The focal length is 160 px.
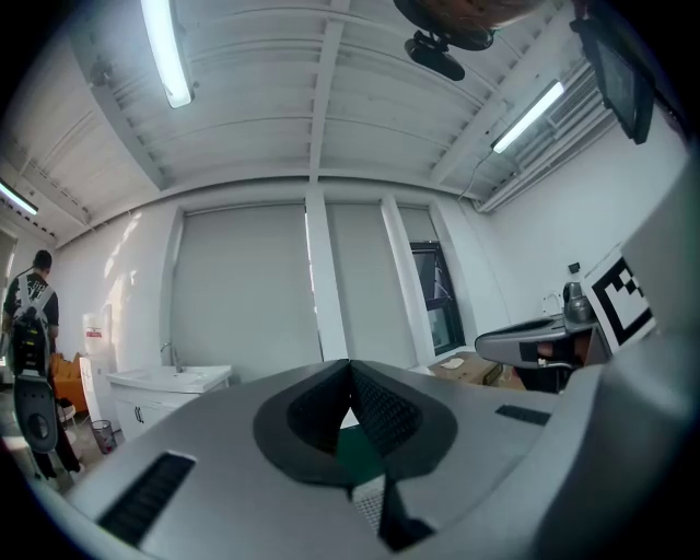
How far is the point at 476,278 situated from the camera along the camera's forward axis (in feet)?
6.540

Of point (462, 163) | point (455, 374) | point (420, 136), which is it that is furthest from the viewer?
point (462, 163)

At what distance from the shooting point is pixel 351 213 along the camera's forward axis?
6.607 ft

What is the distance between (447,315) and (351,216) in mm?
1905

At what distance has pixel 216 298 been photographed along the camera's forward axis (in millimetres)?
1376

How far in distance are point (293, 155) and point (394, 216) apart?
1.386 metres

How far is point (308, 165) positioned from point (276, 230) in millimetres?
824

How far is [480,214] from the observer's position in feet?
8.218

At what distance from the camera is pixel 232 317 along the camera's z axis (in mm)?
1373

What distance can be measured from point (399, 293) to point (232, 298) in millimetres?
1772

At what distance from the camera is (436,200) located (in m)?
2.246

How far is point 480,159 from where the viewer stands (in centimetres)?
178.1

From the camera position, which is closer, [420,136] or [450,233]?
[420,136]

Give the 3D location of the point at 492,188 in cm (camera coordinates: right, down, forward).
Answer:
(275.4, -176.0, 236.6)

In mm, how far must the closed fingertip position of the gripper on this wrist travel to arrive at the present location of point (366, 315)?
1628

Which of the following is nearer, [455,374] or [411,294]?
[455,374]

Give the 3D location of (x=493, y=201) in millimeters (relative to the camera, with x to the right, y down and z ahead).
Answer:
(2532, -1374, 2212)

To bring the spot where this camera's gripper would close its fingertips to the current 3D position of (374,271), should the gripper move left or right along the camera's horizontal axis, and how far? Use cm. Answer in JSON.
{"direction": "right", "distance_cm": 27.4}

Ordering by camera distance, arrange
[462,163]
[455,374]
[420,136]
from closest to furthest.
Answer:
[455,374]
[420,136]
[462,163]

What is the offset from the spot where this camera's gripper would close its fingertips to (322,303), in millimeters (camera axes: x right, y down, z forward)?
(-259, 163, 1377)

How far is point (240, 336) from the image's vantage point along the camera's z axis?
1348mm

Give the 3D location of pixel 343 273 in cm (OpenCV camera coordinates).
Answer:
(-6.1, -6.2, 177.1)

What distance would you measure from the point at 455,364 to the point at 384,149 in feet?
7.815

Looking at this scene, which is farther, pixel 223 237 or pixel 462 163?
pixel 462 163

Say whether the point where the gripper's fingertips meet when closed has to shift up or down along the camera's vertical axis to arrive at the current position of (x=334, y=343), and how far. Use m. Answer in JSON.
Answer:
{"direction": "down", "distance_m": 0.514}

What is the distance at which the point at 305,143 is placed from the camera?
1469 mm

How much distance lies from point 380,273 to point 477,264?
1547mm
